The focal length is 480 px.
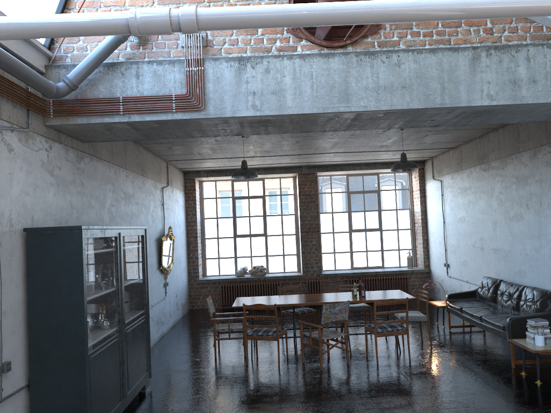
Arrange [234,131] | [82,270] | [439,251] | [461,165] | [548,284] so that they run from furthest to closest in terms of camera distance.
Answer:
1. [439,251]
2. [461,165]
3. [548,284]
4. [234,131]
5. [82,270]

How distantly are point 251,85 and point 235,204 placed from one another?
9.21 m

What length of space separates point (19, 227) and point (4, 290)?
24.9 inches

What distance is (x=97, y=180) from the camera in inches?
266

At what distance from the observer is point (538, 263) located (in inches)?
311

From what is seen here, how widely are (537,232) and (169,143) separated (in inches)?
263

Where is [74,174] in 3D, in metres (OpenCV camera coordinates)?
(-2.52, -0.40, 5.98)

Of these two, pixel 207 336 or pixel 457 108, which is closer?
pixel 457 108

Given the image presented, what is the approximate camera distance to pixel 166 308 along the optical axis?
10.6 m

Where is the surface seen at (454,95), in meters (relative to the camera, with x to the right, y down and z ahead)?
(1.97, -1.22, 5.25)

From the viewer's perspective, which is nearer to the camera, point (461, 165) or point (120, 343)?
point (120, 343)

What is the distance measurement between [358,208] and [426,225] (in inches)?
79.7

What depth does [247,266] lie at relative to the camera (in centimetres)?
1399

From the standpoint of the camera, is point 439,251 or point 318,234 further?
point 318,234

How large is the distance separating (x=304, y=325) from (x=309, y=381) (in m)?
3.80

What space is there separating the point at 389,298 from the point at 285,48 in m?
4.68

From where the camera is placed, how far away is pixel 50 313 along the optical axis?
460cm

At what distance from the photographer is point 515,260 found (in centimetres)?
864

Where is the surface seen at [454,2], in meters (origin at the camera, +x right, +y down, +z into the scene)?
(0.76, -0.87, 2.03)

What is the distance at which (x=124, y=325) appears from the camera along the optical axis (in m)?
5.76

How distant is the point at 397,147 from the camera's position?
11.0 metres

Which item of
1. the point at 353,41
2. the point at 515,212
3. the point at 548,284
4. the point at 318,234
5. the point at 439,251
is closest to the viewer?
the point at 353,41

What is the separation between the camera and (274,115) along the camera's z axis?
17.4 ft
